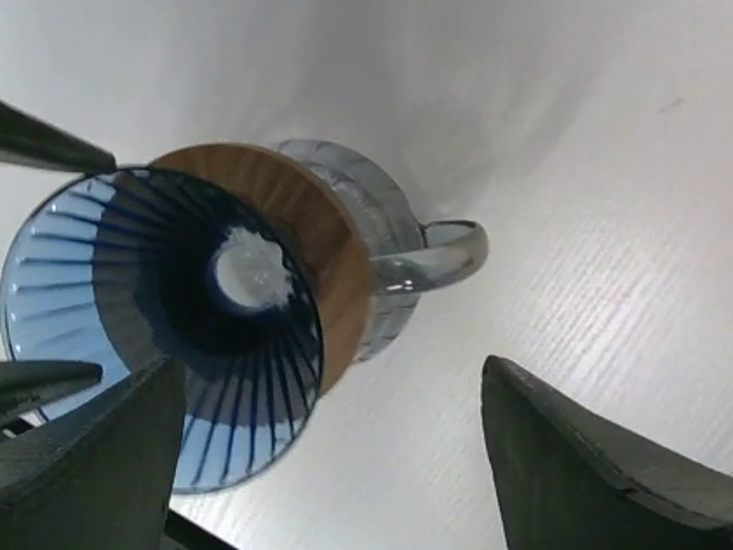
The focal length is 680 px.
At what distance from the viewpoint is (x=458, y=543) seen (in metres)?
0.355

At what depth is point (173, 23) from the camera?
320mm

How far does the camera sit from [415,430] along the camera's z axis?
0.345 m

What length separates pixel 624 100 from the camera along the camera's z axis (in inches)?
11.54

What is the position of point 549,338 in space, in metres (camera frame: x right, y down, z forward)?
(0.085, 0.030, 0.322)

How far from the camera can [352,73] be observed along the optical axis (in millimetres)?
311

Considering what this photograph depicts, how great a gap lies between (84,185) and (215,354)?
80 millimetres

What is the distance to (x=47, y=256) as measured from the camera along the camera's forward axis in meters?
0.192

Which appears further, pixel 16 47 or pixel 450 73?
pixel 16 47

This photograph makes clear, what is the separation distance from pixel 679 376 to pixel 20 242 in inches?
10.94

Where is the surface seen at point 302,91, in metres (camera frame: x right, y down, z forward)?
(-0.030, -0.085, 0.317)

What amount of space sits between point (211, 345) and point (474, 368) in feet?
0.471

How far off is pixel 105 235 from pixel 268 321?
67 millimetres

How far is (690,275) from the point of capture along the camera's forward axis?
30.4 cm

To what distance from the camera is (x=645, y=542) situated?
0.072 m

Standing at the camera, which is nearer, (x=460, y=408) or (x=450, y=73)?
(x=450, y=73)

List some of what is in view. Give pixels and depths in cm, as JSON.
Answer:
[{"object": "wooden collar", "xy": [295, 221], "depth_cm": 22.1}]

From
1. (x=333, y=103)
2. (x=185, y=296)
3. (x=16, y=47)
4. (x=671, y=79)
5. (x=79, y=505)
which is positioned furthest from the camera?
(x=16, y=47)
